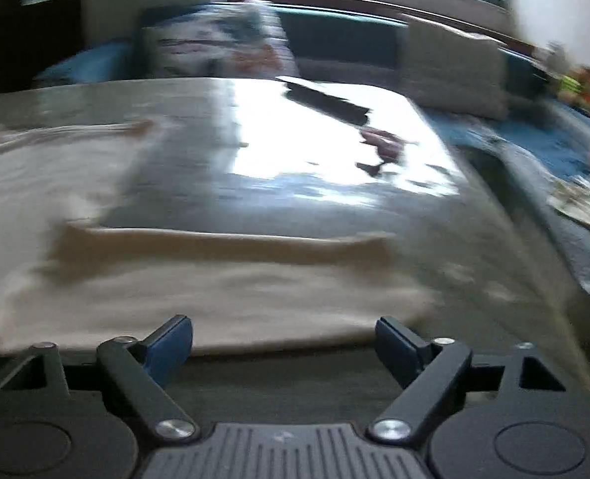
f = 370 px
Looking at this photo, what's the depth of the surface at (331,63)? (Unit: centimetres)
170.4

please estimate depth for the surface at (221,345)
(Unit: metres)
0.182

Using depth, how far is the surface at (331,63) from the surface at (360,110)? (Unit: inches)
56.4

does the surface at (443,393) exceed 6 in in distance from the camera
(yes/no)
no

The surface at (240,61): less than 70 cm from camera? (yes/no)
no

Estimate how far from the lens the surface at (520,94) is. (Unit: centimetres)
172.0

